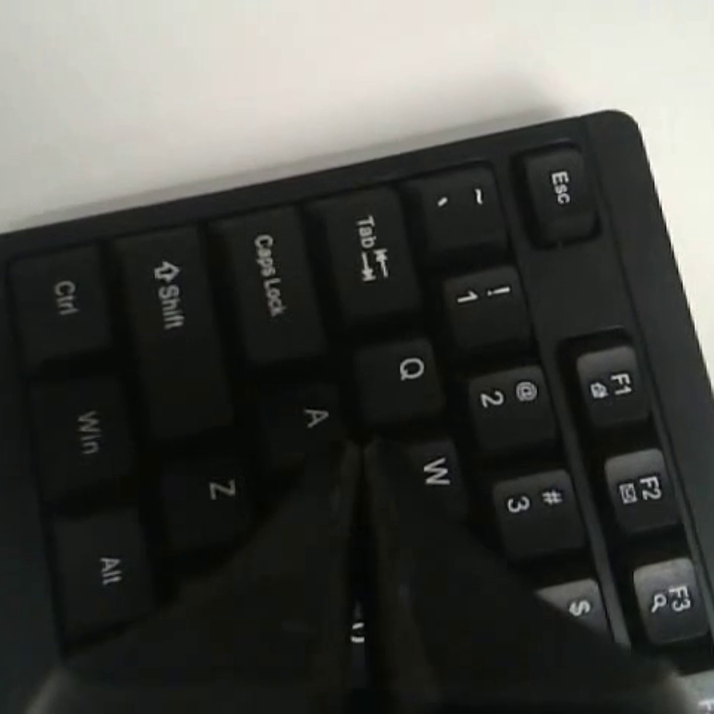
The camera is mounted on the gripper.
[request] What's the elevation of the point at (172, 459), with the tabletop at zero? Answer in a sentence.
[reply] Measured up from the tabletop, the point at (172, 459) is at 1.8 centimeters.
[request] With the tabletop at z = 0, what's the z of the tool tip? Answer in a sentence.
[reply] The tool tip's height over the tabletop is 2.8 centimeters.
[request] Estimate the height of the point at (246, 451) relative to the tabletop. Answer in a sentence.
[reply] The point at (246, 451) is 1.8 centimeters above the tabletop.
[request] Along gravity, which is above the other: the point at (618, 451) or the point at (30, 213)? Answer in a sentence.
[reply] The one that's higher is the point at (618, 451).
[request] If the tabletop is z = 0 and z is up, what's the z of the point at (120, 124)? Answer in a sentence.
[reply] The point at (120, 124) is 0.0 centimeters above the tabletop.
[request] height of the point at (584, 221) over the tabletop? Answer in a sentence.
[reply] The point at (584, 221) is 1.9 centimeters above the tabletop.
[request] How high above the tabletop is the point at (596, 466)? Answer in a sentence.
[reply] The point at (596, 466) is 2.0 centimeters above the tabletop.
